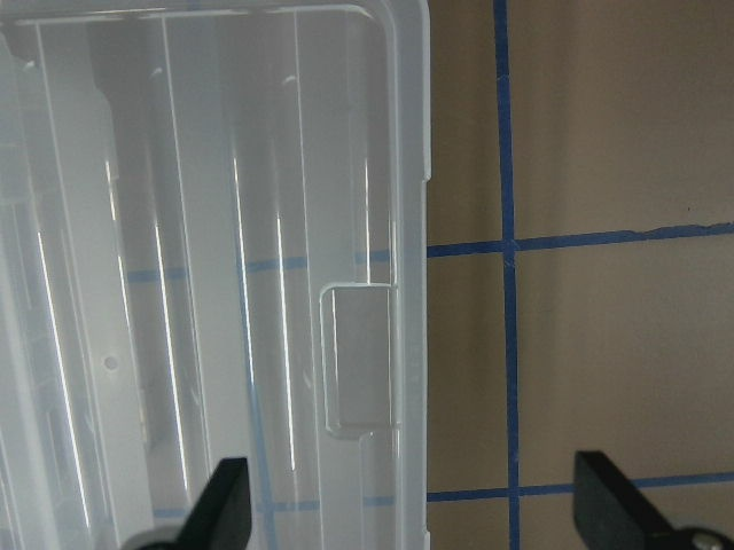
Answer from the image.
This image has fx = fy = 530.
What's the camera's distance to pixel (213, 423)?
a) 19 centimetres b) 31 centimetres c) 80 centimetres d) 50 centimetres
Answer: d)
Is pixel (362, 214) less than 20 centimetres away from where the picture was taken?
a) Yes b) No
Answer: b)
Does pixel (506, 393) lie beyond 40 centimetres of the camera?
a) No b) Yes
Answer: b)
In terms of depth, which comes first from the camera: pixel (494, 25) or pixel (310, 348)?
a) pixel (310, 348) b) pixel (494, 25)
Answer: b)
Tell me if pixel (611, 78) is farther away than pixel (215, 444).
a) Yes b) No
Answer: b)
